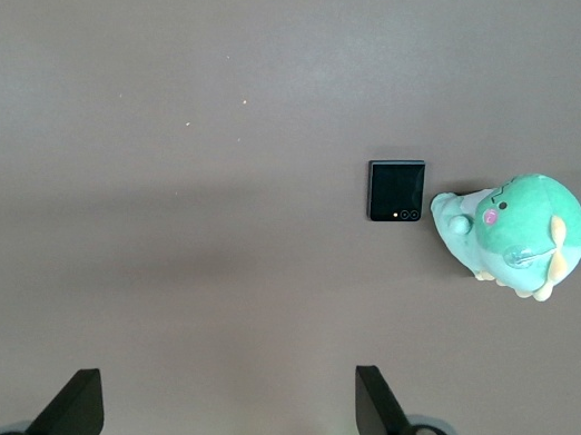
Prompt: Which way does the toy slide in the picture if it's pulled away from the phone, left or right?
(A) right
(B) left
Response: (A)

Prompt: Would shifting the toy a little to the left in the picture bring it closer to the phone there?
(A) yes
(B) no
Response: (A)

